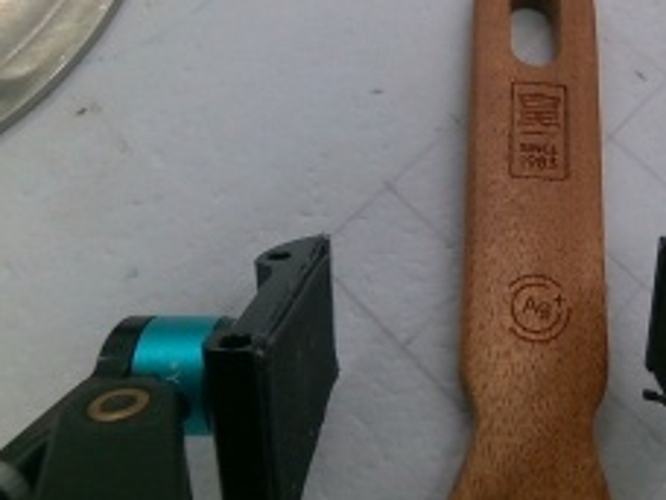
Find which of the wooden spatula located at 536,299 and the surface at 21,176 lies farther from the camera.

The surface at 21,176.

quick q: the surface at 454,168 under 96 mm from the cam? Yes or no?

No.

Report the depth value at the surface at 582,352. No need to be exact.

10 cm.

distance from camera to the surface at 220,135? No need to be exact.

13 cm.

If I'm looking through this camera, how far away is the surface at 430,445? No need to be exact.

11 cm.

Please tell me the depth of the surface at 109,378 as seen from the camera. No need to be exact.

7 cm.

